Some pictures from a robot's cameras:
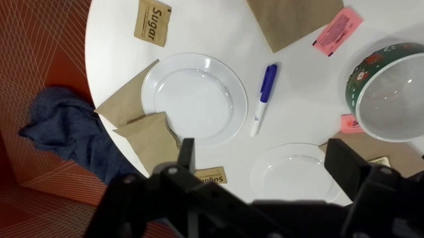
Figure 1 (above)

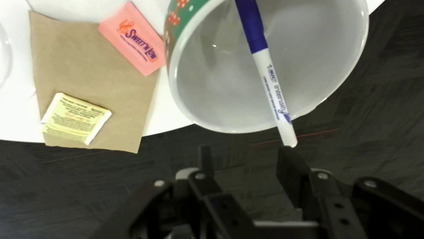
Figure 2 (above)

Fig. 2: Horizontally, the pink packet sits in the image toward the left.
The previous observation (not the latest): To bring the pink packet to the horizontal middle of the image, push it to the left.
